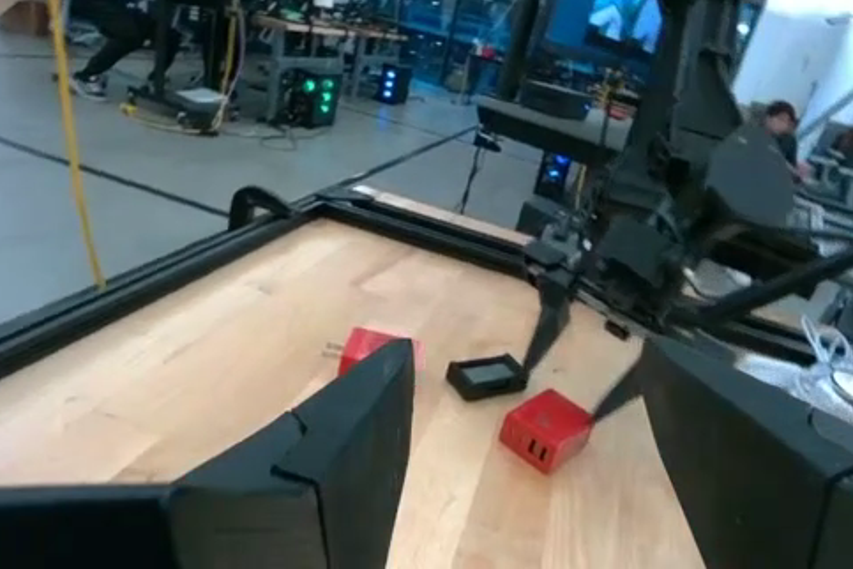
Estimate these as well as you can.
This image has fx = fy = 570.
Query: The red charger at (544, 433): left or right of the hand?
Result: right
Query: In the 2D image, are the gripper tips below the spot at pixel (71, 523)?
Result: no
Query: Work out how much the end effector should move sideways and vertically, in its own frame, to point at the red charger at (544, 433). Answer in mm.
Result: 38 to the right, then 192 down
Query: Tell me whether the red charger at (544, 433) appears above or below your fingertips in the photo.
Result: below
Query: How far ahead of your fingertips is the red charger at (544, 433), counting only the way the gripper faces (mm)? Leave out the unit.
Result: 230
